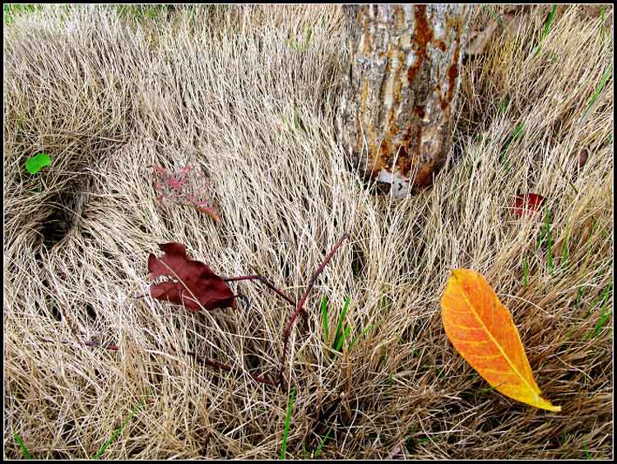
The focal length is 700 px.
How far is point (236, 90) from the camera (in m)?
0.90
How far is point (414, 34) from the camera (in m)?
0.71
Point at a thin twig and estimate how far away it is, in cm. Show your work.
Location: (303, 300)
Edges: (279, 379), (343, 234)
Apparent span = √((343 - 279)² + (379 - 234)²) = 158 px
Real span ≈ 14.1 cm
Distance = focal length × real span / apparent span = 700 × 14.1 / 158 = 62.5 cm
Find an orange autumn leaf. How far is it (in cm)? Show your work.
Location: (489, 337)
Edges: (451, 277), (540, 407)
Apparent span = √((540 - 451)² + (407 - 277)²) = 158 px
Real span ≈ 13.6 cm
Distance = focal length × real span / apparent span = 700 × 13.6 / 158 = 60.3 cm
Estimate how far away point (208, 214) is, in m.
0.77
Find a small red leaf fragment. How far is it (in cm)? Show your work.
Location: (187, 281)
Edges: (148, 258), (234, 308)
Apparent span = √((234 - 148)² + (308 - 258)²) = 99 px
Real span ≈ 9.0 cm
Distance = focal length × real span / apparent span = 700 × 9.0 / 99 = 63.6 cm
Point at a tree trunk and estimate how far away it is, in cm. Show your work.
Location: (401, 90)
Edges: (392, 192), (413, 5)
Apparent span = √((413 - 392)² + (192 - 5)²) = 188 px
Real span ≈ 20.2 cm
Distance = focal length × real span / apparent span = 700 × 20.2 / 188 = 75.2 cm
